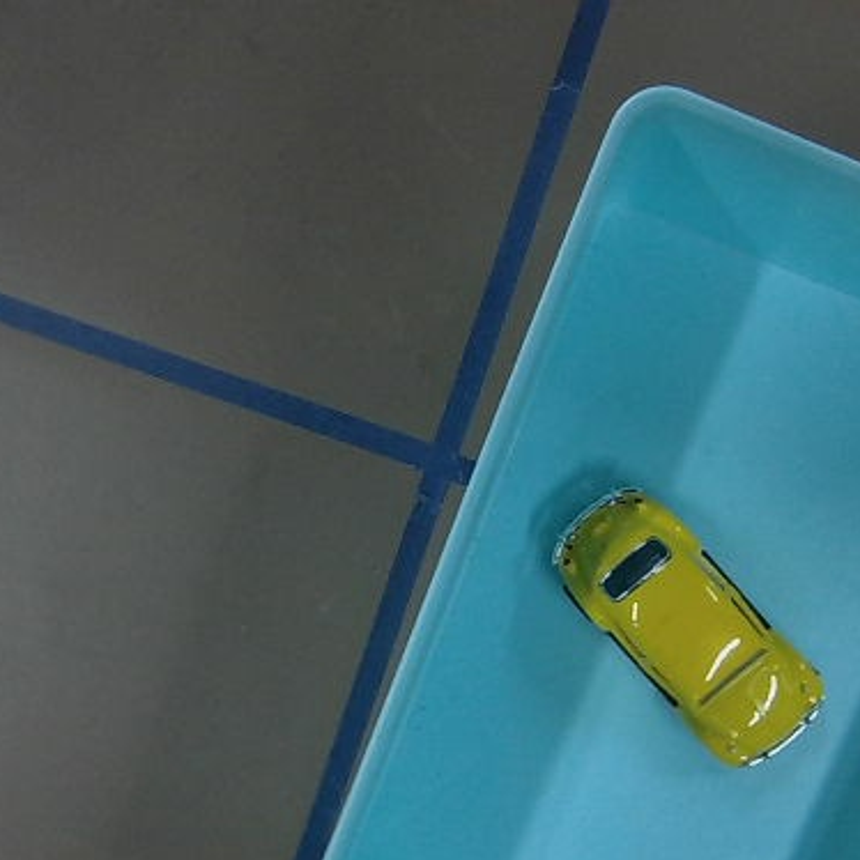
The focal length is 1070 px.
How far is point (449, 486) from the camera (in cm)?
39.0
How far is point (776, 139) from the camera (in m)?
0.274
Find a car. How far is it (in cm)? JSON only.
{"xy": [633, 564], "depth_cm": 35.9}
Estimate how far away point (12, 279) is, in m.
0.384
